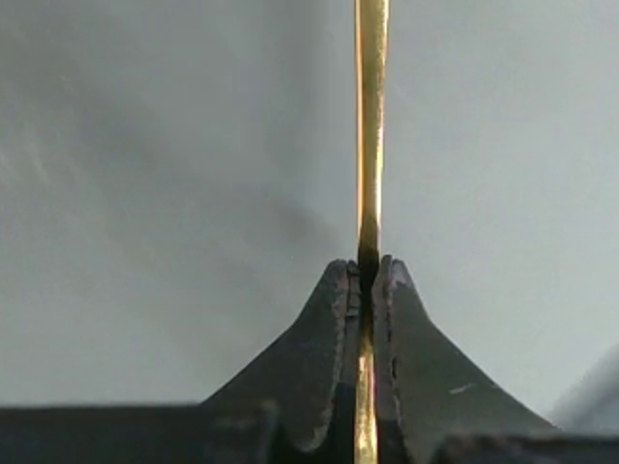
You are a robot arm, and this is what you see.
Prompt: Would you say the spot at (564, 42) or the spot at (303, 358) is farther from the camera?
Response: the spot at (564, 42)

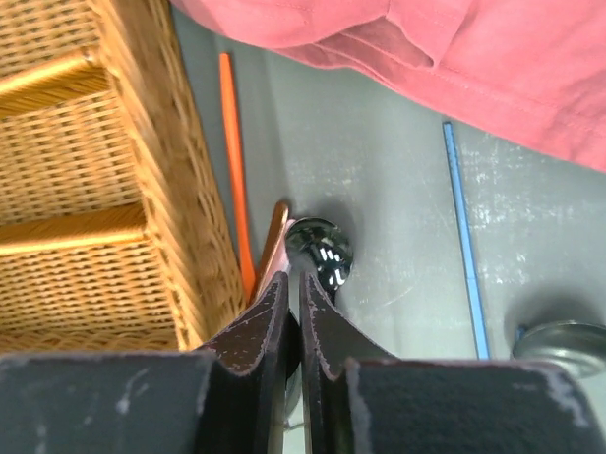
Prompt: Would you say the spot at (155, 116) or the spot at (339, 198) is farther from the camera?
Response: the spot at (339, 198)

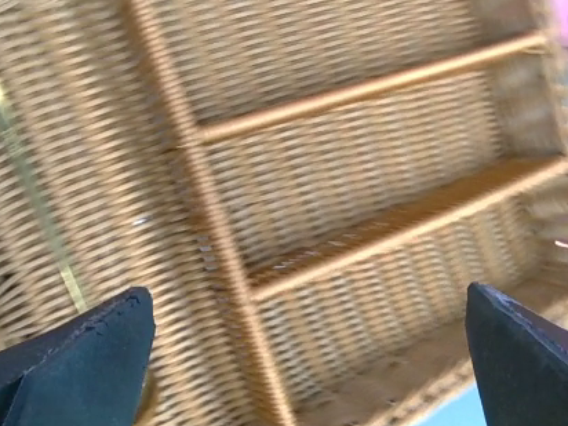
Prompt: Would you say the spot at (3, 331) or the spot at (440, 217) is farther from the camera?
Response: the spot at (440, 217)

